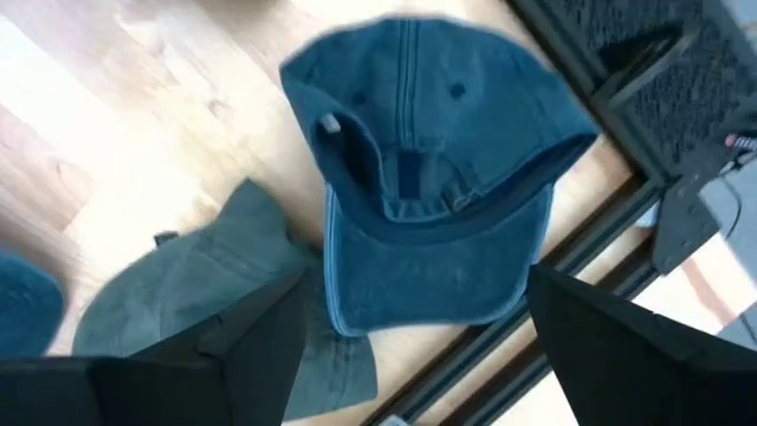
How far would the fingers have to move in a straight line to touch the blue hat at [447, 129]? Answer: 6.9 in
